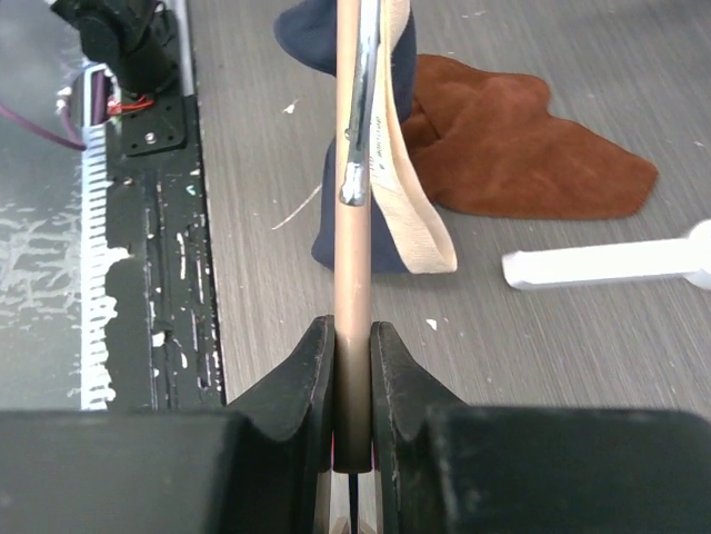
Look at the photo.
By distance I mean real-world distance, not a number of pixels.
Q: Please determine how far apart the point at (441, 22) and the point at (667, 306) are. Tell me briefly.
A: About 383 mm.
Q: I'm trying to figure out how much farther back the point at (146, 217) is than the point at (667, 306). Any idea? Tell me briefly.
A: Around 77 mm, I think.
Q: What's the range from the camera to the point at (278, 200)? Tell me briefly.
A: 486 mm.
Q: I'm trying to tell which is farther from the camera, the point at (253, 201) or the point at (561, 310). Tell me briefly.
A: That would be the point at (253, 201).
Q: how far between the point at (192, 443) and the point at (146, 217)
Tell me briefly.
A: Estimated: 502 mm.
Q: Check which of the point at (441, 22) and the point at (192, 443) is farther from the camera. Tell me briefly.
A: I'd go with the point at (441, 22).
